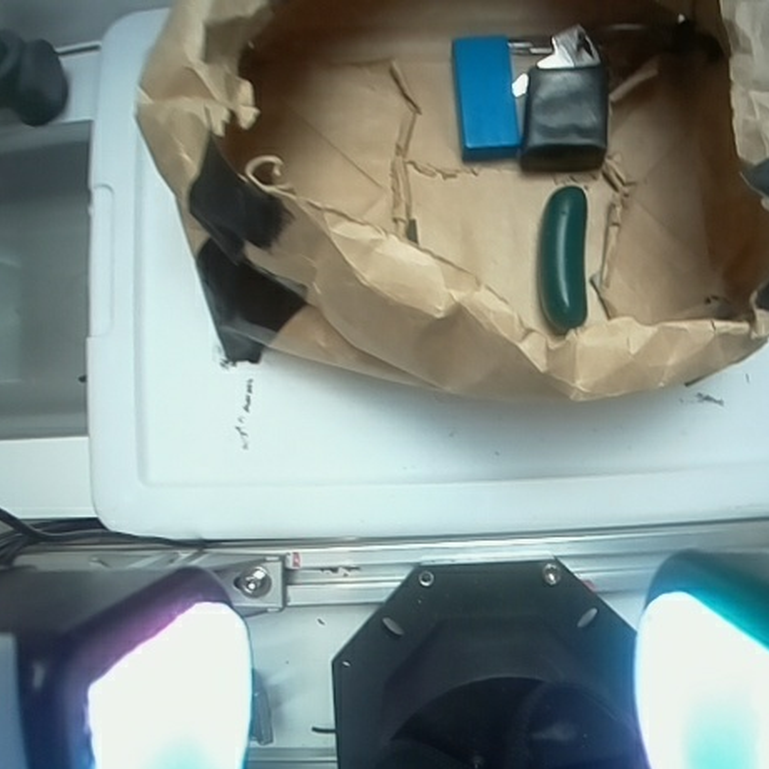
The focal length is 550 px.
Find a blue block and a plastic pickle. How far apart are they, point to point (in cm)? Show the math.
Blue block: at (482, 94), depth ≈ 28.1 cm
Plastic pickle: at (566, 257), depth ≈ 27.4 cm
Difference across the image ≈ 9.7 cm
Depth difference = 28.1 − 27.4 = 0.7 cm
Total distance = √(difference across the image² + depth difference²) = √(9.7² + 0.7²) = 9.7 cm
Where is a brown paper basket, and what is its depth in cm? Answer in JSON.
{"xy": [417, 302], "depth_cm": 18.9}
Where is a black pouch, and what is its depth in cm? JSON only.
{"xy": [566, 122], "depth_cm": 27.0}
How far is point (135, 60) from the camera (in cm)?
30.0
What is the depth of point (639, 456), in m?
0.284
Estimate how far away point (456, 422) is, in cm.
28.8
